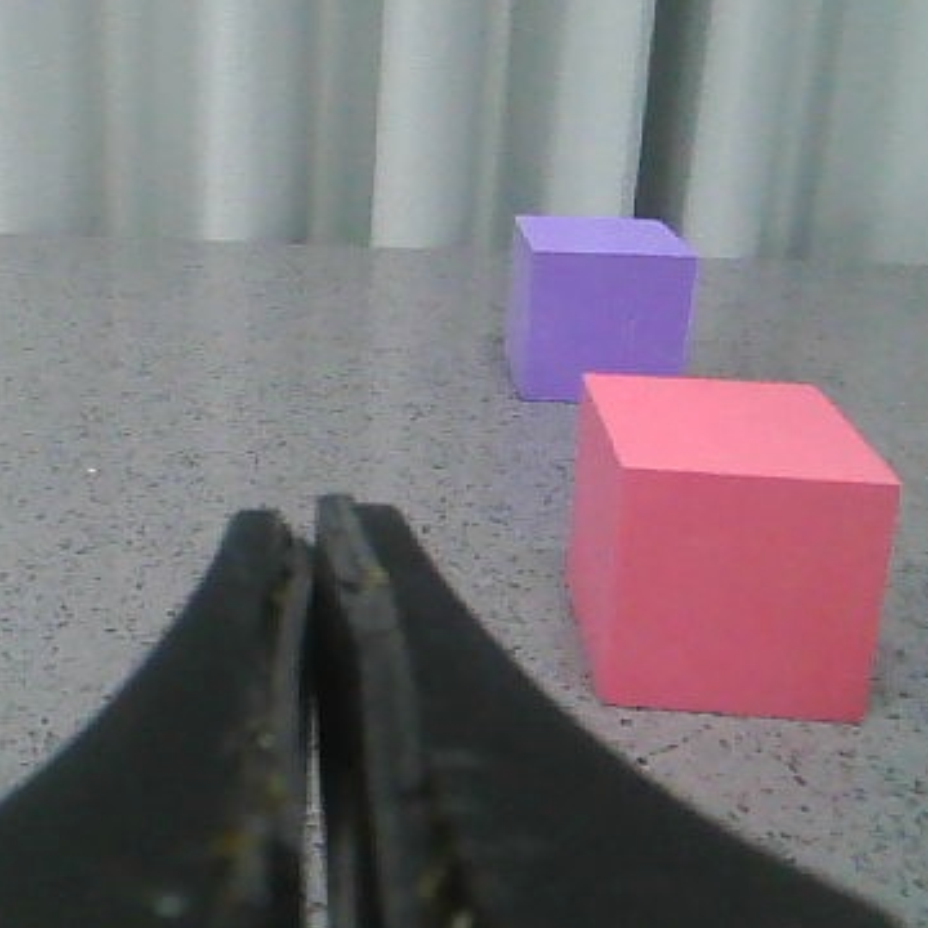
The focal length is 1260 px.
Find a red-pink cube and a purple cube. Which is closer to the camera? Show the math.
Red-pink cube: pixel (733, 516), depth ≈ 28.1 cm
Purple cube: pixel (601, 290), depth ≈ 47.2 cm
Depths: 28.1 < 47.2
Closer to the camera: red-pink cube
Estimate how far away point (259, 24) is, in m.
0.68
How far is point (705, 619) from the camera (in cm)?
28.9
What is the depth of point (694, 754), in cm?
28.0
